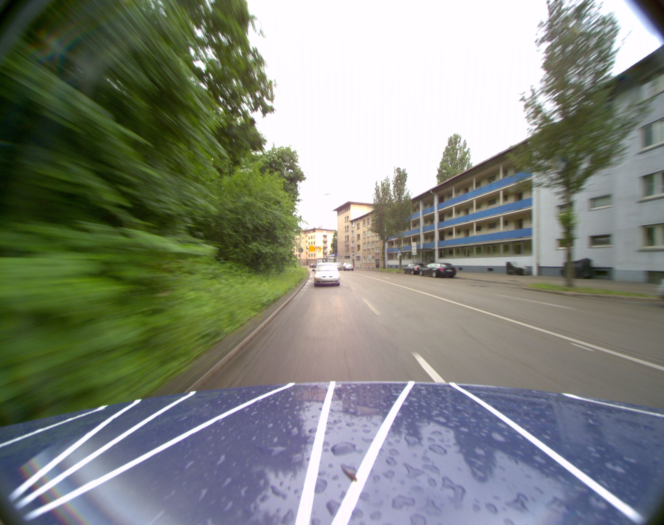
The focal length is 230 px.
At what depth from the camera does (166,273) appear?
2.79m

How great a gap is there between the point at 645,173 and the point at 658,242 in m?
3.83

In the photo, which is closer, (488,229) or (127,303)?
(127,303)

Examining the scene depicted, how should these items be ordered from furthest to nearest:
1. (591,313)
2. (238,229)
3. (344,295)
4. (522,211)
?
(522,211) → (238,229) → (344,295) → (591,313)

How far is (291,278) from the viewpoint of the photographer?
14.7m

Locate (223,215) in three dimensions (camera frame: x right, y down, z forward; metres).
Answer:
(-5.23, -2.36, 11.08)

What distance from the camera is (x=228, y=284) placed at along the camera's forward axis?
30.5 feet

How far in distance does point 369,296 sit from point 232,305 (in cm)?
677

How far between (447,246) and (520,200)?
970 cm

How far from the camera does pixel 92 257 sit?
2.61 meters

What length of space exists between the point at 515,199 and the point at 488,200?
3214 millimetres

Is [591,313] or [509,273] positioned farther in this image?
[509,273]

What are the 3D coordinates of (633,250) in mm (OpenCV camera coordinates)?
(16991, -831, 13177)

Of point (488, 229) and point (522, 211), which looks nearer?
point (522, 211)

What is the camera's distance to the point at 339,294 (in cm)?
1171

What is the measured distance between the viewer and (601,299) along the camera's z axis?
9.51 meters

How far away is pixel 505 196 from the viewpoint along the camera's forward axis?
80.3 feet

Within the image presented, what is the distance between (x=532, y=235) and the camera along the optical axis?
67.2ft

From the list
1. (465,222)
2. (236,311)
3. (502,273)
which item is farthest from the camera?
(465,222)

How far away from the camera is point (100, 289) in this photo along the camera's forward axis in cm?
257

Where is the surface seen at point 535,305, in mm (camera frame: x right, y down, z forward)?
(7378, 1476, 8497)

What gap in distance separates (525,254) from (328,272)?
66.2 feet

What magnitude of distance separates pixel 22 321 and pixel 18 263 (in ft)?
4.17
